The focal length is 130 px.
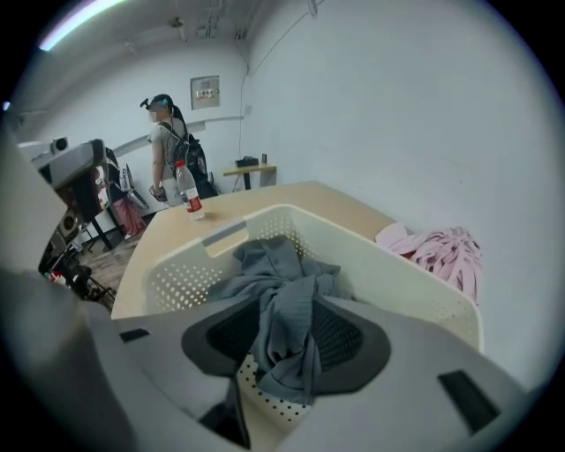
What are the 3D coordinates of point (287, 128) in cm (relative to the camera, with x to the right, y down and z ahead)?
(2.4, -93.8, 108.8)

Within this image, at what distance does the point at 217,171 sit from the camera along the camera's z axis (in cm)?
227.2

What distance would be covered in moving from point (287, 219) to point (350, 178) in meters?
0.620

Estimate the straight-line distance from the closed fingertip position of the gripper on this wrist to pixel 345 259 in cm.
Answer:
14.9

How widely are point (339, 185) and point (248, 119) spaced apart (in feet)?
7.313

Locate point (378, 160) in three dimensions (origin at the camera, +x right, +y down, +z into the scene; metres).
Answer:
(0.440, -0.318, 0.512)

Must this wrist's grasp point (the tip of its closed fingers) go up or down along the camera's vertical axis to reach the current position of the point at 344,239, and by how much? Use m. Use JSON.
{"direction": "up", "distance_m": 0.034}

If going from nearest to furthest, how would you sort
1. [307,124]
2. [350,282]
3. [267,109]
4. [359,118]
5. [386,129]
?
1. [350,282]
2. [386,129]
3. [359,118]
4. [307,124]
5. [267,109]

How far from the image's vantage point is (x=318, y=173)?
92.4 cm

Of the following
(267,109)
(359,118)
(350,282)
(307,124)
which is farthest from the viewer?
(267,109)

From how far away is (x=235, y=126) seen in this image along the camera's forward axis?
1.953 meters

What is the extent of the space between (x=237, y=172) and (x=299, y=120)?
35.12 inches

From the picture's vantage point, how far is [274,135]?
1.341 meters

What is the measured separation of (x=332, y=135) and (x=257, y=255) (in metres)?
0.845

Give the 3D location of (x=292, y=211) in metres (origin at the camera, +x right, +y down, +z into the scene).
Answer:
(0.016, -0.032, 0.263)

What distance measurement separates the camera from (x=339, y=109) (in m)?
0.577

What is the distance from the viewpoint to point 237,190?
2637 millimetres

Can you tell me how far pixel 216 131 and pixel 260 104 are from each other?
972 mm

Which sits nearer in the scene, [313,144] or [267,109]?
[313,144]

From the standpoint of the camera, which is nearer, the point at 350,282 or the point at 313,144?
the point at 350,282

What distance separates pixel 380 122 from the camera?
42.5 cm

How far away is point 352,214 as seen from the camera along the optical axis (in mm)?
537

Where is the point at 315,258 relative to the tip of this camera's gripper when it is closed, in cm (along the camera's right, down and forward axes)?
(7.0, 1.0, 15.8)

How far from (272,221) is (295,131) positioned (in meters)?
1.116

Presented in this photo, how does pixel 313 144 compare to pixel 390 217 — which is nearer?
pixel 390 217

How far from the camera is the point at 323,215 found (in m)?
0.523

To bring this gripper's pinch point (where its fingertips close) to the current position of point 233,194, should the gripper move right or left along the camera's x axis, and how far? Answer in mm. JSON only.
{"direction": "left", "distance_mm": 284}
